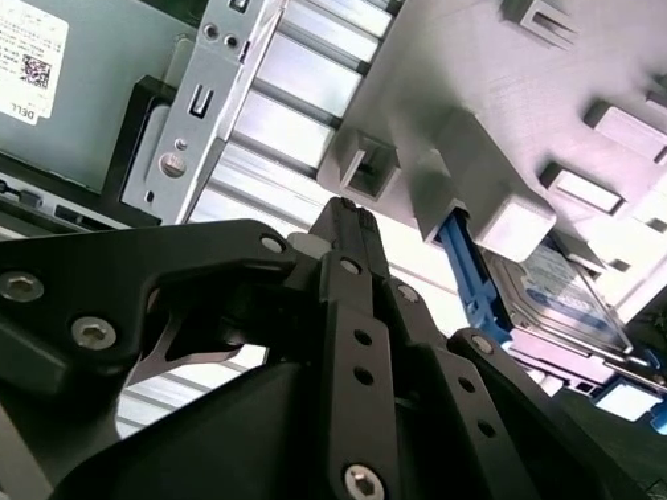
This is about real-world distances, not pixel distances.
Input: Tell me how far it is between the point at 98,224 and the point at 417,486.
Output: 17.5cm
Input: What's the range from the camera to the point at 585,499?
Output: 9.0cm
Input: Need depth of the point at 253,16 from the camera.
Output: 16.4cm
Input: What distance is the point at 130,232 from the camera at?
Output: 9.6cm
Input: Tell me the distance from the viewpoint to the point at 98,224.
Output: 20.8cm
Input: The point at 155,19 or the point at 367,380: which one is nearer the camera?
Output: the point at 367,380
